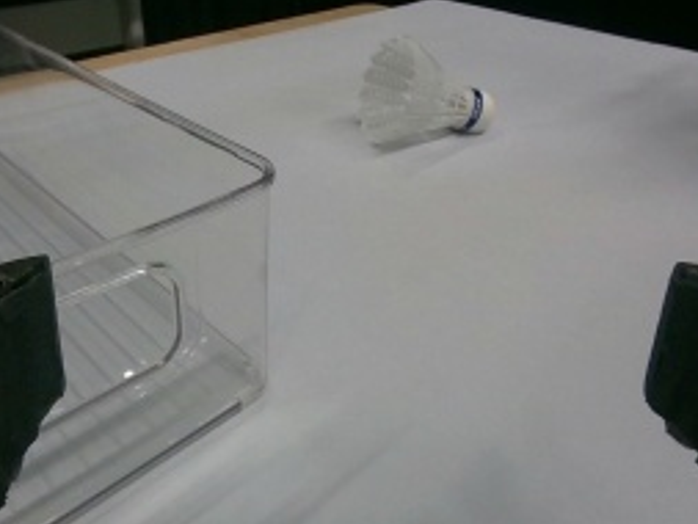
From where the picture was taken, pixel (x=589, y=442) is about 7 inches away.
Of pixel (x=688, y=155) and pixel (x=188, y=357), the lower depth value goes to pixel (x=188, y=357).
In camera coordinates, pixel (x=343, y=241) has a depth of 11 inches.
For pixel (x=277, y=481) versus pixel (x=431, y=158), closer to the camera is pixel (x=277, y=481).
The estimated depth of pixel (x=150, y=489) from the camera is 6 inches.
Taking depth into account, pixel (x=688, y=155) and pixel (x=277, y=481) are 13 inches apart.
